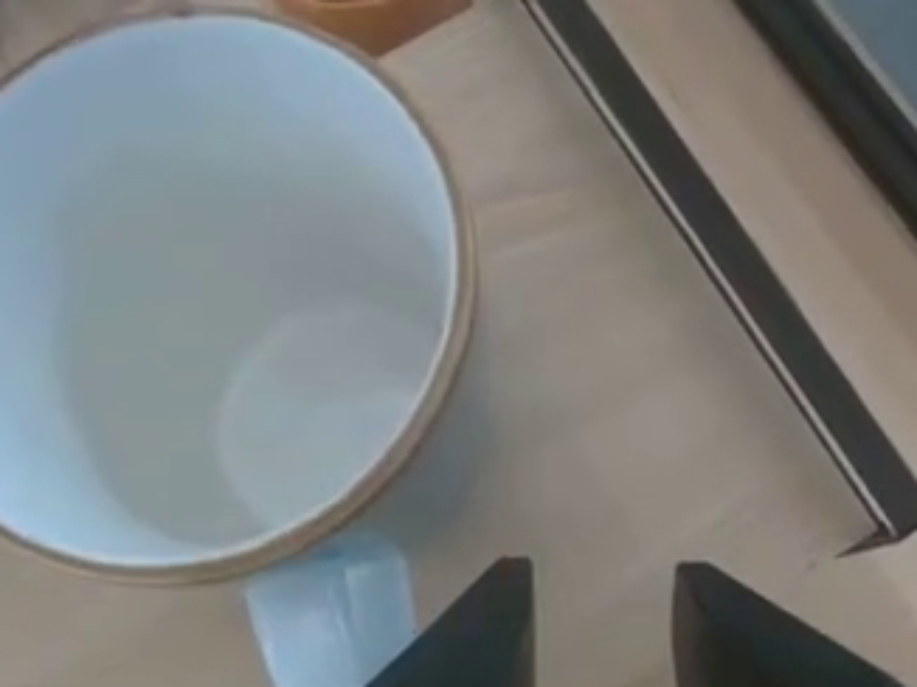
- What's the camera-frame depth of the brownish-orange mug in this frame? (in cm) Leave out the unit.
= 35.1
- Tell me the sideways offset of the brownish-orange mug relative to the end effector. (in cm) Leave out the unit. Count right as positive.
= -7.0
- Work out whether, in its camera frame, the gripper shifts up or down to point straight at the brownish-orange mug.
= up
